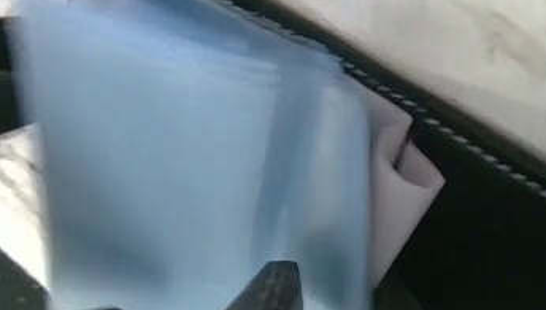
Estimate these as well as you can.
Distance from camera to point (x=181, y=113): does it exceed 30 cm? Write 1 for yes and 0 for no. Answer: 0
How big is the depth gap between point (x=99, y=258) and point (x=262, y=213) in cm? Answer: ~3.7 cm
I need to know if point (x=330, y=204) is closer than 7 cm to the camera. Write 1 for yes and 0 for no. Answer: 0
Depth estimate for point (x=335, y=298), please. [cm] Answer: ~15.0 cm
